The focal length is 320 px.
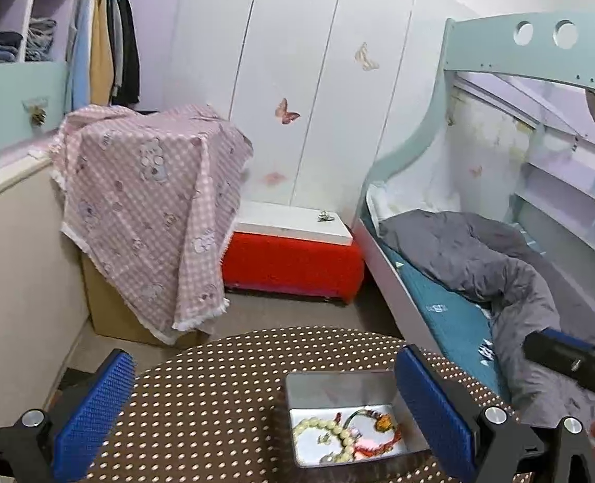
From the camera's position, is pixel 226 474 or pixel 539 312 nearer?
pixel 226 474

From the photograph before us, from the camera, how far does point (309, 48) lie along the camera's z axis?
138.1cm

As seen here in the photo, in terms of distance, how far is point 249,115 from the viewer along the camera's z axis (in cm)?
150.2

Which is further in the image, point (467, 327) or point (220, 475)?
point (467, 327)

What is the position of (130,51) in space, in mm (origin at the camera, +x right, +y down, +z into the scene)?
(-681, -828, 1066)

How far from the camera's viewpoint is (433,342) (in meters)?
0.955

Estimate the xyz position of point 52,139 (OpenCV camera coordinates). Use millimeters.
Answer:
(-737, -331, 746)

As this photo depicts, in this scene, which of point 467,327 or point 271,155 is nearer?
point 467,327

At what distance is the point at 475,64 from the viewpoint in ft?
3.895

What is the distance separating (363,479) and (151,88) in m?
1.583

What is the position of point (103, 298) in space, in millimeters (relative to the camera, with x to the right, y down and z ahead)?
(-713, 206, 1028)

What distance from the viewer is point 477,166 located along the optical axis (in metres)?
1.774

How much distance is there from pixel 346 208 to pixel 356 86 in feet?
2.225

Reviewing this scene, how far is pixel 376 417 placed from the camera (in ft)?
1.003

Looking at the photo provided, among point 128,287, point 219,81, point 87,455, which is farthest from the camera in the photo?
point 219,81

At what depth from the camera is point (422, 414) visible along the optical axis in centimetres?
8.6

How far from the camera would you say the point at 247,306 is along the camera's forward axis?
150.4 centimetres

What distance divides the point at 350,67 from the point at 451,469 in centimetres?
169.1

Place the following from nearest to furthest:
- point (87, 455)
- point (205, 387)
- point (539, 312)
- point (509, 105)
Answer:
1. point (87, 455)
2. point (205, 387)
3. point (539, 312)
4. point (509, 105)

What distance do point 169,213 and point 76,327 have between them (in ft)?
2.028

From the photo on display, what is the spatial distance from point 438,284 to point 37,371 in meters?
1.480

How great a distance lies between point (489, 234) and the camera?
1.458 metres

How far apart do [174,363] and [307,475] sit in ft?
0.638
